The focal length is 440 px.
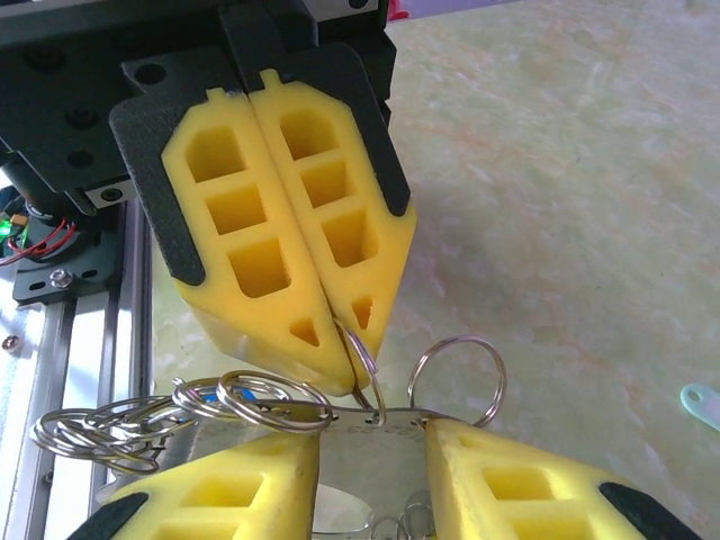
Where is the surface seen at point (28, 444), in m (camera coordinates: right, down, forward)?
(-0.189, 0.099, 0.246)

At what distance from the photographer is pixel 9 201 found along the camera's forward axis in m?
0.36

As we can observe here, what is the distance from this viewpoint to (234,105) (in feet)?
0.28

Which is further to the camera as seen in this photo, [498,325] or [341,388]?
[498,325]

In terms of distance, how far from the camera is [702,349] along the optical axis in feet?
0.87

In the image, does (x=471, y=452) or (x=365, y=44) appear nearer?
(x=471, y=452)

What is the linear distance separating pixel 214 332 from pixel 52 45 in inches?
2.52

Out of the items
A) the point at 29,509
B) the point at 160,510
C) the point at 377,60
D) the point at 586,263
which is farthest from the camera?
the point at 586,263

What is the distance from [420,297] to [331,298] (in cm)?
21.4

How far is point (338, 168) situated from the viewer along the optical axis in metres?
0.09

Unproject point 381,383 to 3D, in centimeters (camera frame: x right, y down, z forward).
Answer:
(1.1, 6.7, 26.0)

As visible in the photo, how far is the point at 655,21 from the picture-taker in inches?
20.59

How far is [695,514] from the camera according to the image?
21.2cm

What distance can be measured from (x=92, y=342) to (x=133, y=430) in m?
0.22

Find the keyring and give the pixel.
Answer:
[379,398]

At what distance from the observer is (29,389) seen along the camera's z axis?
0.27 m

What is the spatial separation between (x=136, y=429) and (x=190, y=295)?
4.7cm

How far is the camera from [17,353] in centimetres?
27.9
